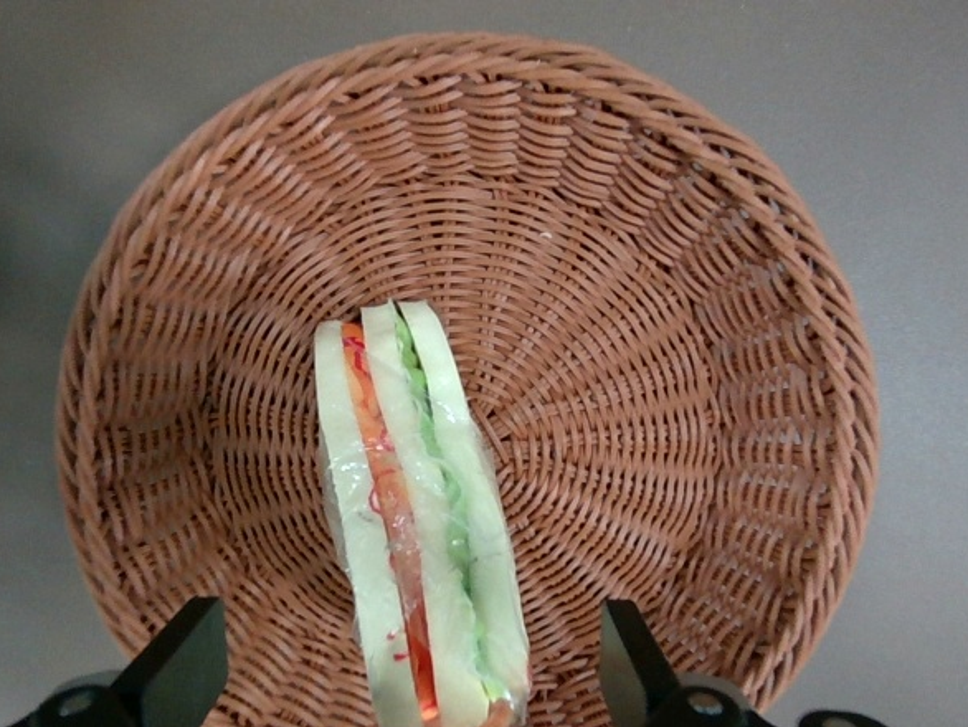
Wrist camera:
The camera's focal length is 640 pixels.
Operator: I need to point straight at the sandwich near (412,496). How much left/right, how much up/down?
Robot: left 0.2 inches, then up 0.7 inches
Operator: What distance along the pointing axis separates the jaws from the round brown wicker basket near (643,331)?
Robot: 4.2 inches
Operator: What's the horizontal offset of the round brown wicker basket near (643,331) from the tool tip in this view?
Robot: right 3.3 inches
Operator: How far does the camera sit from the sandwich near (412,496)?
Robot: 7.8 inches
Operator: Is the round brown wicker basket near (643,331) higher or lower than the gripper's aim point in the wrist camera, and by what distance?
Robot: up 2.6 inches
